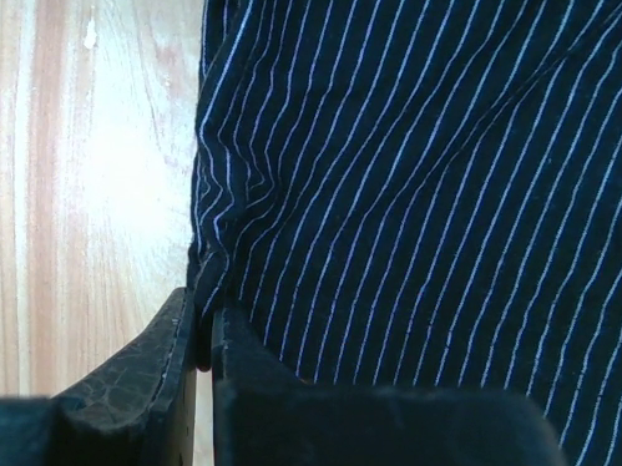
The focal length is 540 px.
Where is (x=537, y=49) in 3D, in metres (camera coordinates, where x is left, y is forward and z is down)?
(-0.048, 0.125, -0.040)

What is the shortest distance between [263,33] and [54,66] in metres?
0.060

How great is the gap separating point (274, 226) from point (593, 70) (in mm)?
79

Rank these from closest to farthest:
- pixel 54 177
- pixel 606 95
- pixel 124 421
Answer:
1. pixel 124 421
2. pixel 606 95
3. pixel 54 177

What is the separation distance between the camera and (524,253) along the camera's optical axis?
0.136m

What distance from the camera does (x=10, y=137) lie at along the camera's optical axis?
0.145 m

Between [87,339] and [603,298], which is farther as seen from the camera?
[87,339]

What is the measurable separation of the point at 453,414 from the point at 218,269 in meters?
0.111

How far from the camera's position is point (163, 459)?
0.091 metres

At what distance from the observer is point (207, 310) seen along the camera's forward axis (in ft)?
0.457

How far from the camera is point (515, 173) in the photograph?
132 mm

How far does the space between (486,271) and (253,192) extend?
0.061 metres

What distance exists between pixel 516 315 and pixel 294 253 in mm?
57

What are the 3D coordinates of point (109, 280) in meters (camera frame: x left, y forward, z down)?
(0.061, 0.155, 0.015)

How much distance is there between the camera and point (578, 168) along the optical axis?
13.1cm

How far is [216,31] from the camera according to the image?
0.439 feet

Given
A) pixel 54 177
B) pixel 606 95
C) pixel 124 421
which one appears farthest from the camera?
pixel 54 177

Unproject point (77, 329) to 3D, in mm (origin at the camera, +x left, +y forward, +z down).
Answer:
(74, 160, 31)

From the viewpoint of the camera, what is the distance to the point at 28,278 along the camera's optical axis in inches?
6.16

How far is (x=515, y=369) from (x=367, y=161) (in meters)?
0.065

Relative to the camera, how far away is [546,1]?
0.122 m

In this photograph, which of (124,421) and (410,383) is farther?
(410,383)

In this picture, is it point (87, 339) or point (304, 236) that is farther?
point (87, 339)
